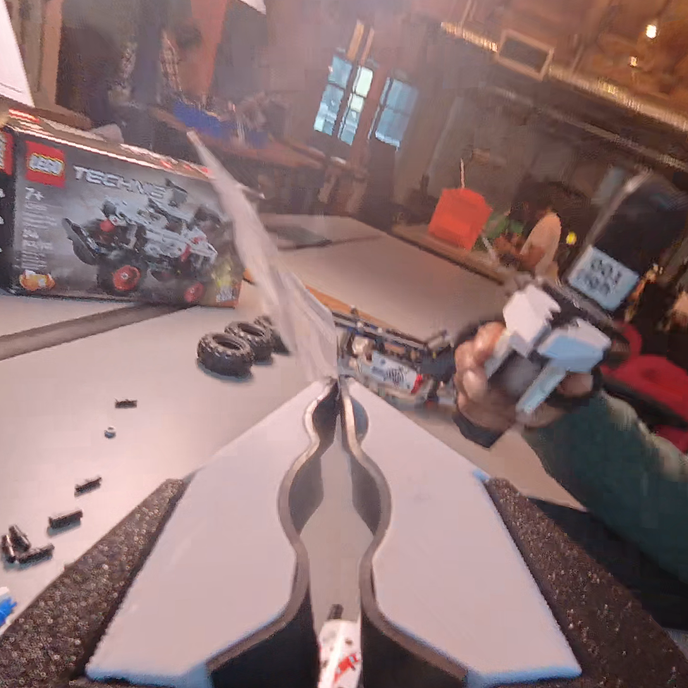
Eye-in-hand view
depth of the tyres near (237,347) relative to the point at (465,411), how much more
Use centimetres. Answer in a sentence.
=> My estimate is 16.7 cm.
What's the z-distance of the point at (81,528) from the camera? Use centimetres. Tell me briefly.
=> 26.9 cm.
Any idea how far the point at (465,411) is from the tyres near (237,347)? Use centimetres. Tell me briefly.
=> roughly 26.2 cm
